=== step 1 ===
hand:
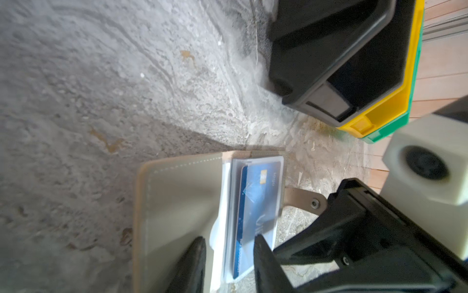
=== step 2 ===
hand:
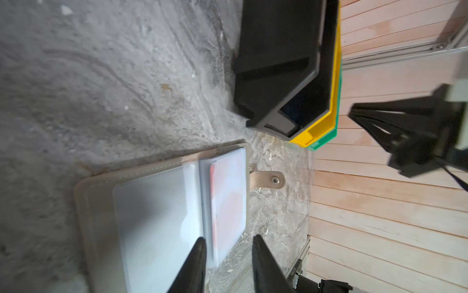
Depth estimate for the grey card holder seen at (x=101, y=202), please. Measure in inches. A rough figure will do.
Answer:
3 inches
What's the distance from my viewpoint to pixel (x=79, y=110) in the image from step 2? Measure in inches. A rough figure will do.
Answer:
3 inches
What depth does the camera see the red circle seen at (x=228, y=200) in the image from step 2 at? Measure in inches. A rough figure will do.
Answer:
6 inches
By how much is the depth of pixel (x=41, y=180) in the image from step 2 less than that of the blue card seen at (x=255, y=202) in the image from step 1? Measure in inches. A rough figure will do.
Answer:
3 inches
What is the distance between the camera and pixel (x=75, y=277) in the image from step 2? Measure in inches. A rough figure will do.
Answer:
3 inches
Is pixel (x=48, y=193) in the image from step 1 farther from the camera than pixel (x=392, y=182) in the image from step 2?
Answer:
nope
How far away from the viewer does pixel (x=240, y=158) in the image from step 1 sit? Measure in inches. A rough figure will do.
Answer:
5 inches
